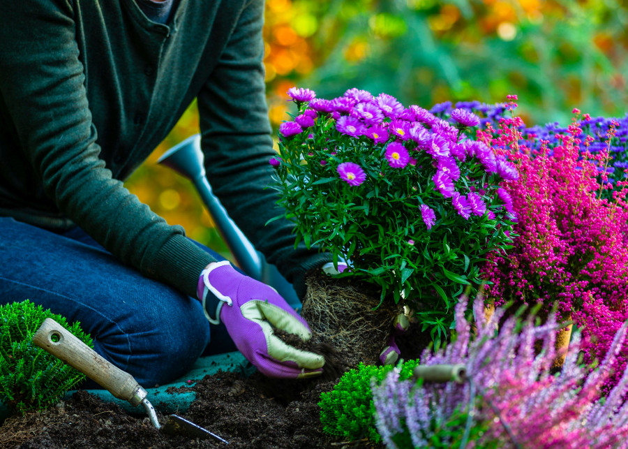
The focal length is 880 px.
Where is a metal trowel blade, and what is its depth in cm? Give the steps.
Pixel: (187, 429)
Opposite edges: (165, 423), (228, 443)
Apparent span = sqrt((228 - 165)^2 + (443 - 423)^2) = 66 px
Actual span: about 7.0 cm
Depth = focal length * actual span / apparent span = 880 * 7.0 / 66 = 93.3 cm
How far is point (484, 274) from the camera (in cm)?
102.7
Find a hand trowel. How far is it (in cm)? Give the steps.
Pixel: (109, 376)
Opposite edges: (38, 329), (227, 443)
Apparent span = sqrt((227 - 38)^2 + (443 - 329)^2) = 221 px
Actual span: about 23.7 cm
Depth = focal length * actual span / apparent span = 880 * 23.7 / 221 = 94.4 cm
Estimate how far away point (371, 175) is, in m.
0.973
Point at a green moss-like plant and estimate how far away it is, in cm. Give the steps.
Pixel: (356, 401)
Opposite edges: (328, 433), (408, 360)
Apparent span = sqrt((408 - 328)^2 + (433 - 360)^2) = 108 px
Actual span: about 11.0 cm
Depth = focal length * actual span / apparent span = 880 * 11.0 / 108 = 89.6 cm
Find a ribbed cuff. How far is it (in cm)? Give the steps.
Pixel: (181, 264)
Opposite edges: (171, 236), (194, 297)
Apparent span = sqrt((194 - 171)^2 + (297 - 236)^2) = 65 px
Actual span: about 8.2 cm
Depth = focal length * actual span / apparent span = 880 * 8.2 / 65 = 111.0 cm
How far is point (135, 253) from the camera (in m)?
1.131
